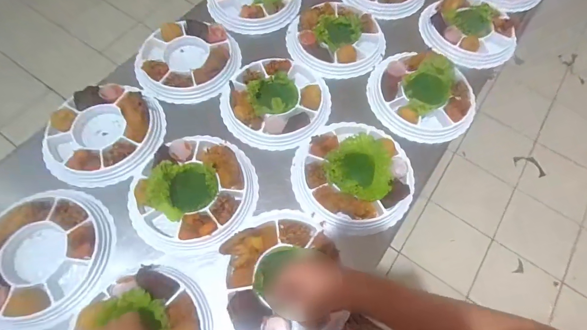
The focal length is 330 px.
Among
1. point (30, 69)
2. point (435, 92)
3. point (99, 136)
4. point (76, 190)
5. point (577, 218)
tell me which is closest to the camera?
point (76, 190)

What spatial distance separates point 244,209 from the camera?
0.583 m

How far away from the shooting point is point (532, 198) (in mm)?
1524

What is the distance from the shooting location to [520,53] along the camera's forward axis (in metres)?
1.813

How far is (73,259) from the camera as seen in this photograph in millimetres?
533

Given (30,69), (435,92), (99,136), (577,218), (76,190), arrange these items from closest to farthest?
(76,190)
(99,136)
(435,92)
(577,218)
(30,69)

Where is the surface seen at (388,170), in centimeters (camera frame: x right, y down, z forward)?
(17.7, 1.0, 60.6)

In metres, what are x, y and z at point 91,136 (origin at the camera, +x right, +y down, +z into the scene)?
(-0.395, -0.055, 0.636)

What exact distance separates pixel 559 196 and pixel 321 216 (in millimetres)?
1499

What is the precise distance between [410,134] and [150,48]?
595 millimetres

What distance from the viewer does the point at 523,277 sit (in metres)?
1.356

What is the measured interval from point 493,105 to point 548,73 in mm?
349

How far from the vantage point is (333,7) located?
31.03 inches

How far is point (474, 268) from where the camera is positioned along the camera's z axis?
1.372 m

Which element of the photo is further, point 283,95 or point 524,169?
point 524,169

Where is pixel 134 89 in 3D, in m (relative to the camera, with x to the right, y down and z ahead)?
(-0.331, -0.158, 0.680)

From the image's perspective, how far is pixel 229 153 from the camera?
1.985ft

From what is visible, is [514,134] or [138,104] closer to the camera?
[138,104]

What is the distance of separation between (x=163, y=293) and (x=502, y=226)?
1.509m

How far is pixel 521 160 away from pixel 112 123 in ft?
5.646

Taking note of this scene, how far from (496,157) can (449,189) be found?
307 millimetres

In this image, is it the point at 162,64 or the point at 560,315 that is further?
the point at 560,315

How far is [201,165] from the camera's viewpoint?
0.600 metres
